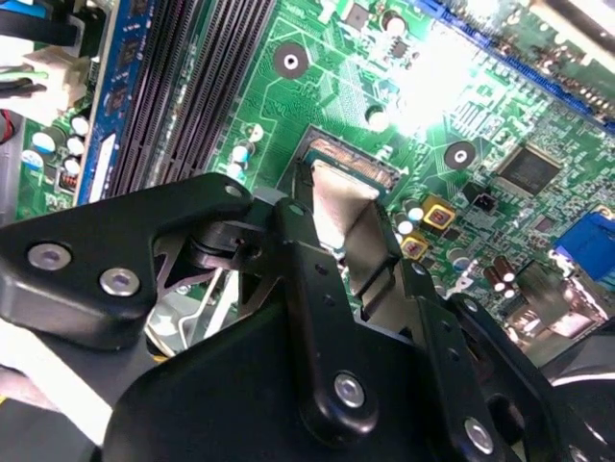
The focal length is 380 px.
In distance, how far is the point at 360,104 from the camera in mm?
140

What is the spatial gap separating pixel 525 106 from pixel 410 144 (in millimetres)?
43

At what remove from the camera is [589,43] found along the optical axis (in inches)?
2.50

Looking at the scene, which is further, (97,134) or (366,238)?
(366,238)

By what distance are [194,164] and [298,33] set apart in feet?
0.204

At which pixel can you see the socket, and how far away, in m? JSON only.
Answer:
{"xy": [350, 159], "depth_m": 0.150}

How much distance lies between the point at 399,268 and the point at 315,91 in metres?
0.069

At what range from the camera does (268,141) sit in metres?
0.148

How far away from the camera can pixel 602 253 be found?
0.153 metres

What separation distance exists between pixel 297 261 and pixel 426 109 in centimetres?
8.7

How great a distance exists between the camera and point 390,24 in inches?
4.45

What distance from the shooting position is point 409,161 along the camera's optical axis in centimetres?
15.3

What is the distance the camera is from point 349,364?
0.068m

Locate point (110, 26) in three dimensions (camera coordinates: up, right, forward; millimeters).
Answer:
(53, -51, 98)

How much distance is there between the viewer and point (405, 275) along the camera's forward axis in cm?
11.7

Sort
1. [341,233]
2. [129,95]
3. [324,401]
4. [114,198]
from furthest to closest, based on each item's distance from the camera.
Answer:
1. [341,233]
2. [129,95]
3. [114,198]
4. [324,401]

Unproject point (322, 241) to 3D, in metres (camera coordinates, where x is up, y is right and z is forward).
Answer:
(-0.005, 0.007, 0.165)

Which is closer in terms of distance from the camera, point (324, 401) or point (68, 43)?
point (324, 401)
